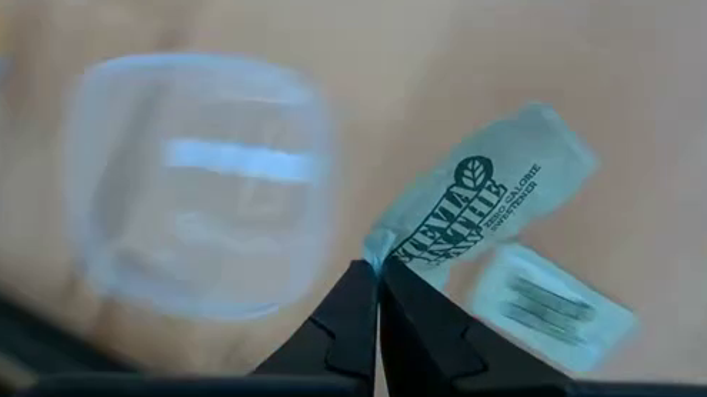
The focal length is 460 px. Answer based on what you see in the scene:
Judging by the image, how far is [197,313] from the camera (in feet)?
0.711

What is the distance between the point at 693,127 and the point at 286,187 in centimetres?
15.5

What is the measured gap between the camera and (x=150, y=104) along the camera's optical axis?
7.73 inches

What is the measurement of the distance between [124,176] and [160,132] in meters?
0.028

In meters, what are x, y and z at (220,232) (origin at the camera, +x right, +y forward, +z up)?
(-0.061, 0.206, -0.015)

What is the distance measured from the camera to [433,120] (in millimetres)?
186

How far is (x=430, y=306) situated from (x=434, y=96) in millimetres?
121

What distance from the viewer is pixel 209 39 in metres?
0.187

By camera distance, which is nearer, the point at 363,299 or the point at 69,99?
the point at 363,299

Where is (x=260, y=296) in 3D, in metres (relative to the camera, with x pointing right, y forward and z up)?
(-0.043, 0.211, -0.045)

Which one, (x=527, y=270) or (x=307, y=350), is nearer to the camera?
(x=307, y=350)

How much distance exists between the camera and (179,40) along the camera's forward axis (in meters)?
0.189

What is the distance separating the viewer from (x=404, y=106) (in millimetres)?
186

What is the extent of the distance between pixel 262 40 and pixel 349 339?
150mm

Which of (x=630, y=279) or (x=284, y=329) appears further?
(x=284, y=329)

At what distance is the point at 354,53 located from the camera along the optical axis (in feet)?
0.601

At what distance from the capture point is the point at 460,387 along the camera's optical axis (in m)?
0.055
